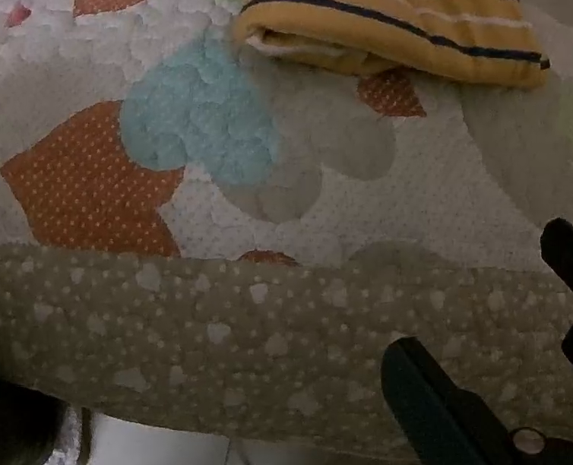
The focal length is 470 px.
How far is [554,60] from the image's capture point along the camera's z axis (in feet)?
1.04

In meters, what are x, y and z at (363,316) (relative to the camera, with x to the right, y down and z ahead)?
(0.039, 0.041, 0.226)

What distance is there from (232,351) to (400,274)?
9.1 cm

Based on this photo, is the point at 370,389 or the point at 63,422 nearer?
the point at 370,389

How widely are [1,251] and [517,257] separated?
27.9 cm

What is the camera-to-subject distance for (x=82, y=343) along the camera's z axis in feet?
0.71

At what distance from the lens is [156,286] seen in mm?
217

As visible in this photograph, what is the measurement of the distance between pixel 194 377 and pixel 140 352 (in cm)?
3.0

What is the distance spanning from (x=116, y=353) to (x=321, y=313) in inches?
4.11

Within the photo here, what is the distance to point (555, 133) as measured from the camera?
0.922 feet

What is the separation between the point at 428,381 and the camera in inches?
3.78

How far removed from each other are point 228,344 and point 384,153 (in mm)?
128

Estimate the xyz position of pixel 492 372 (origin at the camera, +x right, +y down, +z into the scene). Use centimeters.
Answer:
(11.5, 7.6, 23.0)

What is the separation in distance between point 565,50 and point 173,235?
354 millimetres

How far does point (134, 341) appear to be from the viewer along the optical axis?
21.9 cm

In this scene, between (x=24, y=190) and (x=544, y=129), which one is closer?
(x=24, y=190)

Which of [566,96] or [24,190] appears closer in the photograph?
[24,190]

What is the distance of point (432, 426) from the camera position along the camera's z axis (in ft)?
0.30

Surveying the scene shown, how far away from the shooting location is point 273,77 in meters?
0.25

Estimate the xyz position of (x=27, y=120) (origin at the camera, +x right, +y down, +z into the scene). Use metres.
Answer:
(-0.140, -0.061, 0.221)

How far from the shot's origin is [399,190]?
24.0cm

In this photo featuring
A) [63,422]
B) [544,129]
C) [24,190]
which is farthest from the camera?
[63,422]

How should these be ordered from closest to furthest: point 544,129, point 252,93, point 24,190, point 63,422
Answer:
point 24,190 < point 252,93 < point 544,129 < point 63,422
